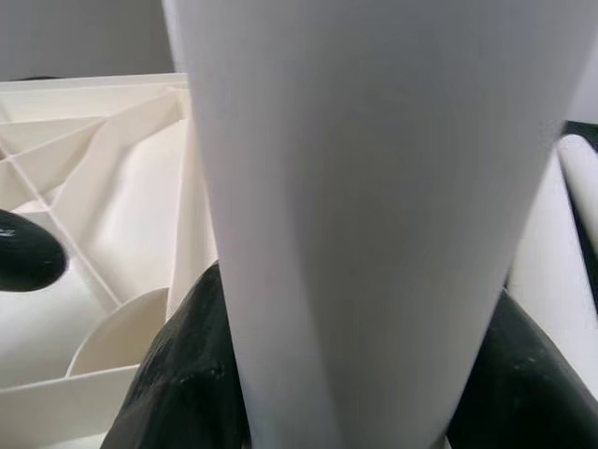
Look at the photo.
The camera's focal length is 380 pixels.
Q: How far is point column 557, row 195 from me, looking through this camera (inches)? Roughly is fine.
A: around 9 inches
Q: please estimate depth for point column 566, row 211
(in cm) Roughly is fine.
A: around 22 centimetres
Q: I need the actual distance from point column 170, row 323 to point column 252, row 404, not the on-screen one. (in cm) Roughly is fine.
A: around 2 centimetres
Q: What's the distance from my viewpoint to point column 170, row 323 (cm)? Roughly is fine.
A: around 6 centimetres
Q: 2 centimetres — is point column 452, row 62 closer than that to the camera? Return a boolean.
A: false
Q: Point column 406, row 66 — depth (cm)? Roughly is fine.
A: around 4 centimetres
